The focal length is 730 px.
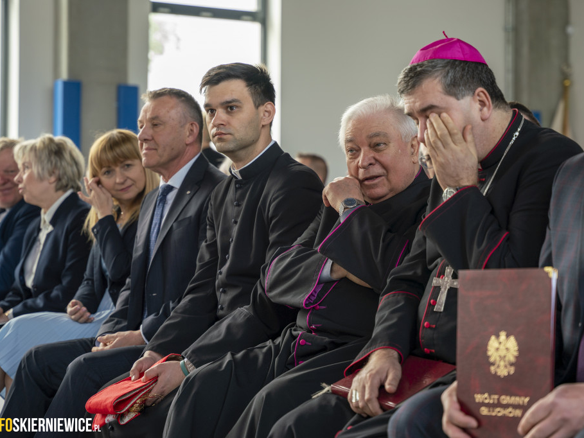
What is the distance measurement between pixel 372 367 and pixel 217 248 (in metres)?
1.44

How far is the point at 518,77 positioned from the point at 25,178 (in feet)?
24.5

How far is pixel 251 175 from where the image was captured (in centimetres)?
328

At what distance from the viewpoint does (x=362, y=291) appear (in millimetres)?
2552

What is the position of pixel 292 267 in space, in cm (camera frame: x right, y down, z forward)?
(0, 18, 265)

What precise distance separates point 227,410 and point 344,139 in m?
1.12

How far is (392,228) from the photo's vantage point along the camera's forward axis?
8.66 feet

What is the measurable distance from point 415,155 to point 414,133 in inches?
3.5

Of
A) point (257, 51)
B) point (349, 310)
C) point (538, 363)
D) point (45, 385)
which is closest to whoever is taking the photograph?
point (538, 363)

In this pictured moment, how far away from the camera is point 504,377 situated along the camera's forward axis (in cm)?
151

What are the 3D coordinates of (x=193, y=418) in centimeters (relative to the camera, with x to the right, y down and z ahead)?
(-35, 70, 253)

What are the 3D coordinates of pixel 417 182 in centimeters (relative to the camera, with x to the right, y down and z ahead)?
(47, -14, 276)

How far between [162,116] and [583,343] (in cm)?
270

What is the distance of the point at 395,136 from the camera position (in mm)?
2756

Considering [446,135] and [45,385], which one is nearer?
[446,135]

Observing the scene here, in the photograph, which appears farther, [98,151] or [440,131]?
[98,151]

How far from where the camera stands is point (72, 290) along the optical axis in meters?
4.27

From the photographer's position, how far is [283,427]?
6.78 ft

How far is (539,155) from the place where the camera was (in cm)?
204

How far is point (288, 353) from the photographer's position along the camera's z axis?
2.63 meters

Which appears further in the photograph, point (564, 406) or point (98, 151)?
point (98, 151)

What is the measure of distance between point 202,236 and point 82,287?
0.99m

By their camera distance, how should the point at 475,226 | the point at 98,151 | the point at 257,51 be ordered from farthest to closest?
the point at 257,51
the point at 98,151
the point at 475,226
